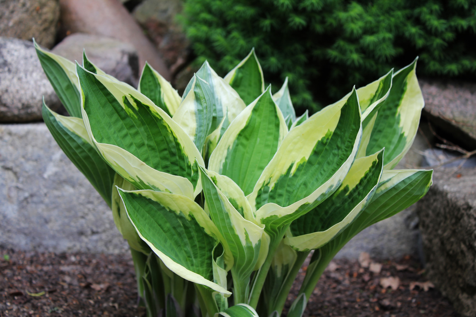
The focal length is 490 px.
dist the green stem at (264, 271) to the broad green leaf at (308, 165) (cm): 14.4
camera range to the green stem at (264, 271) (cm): 57.0
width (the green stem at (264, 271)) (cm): 1.0
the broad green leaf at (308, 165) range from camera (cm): 51.6
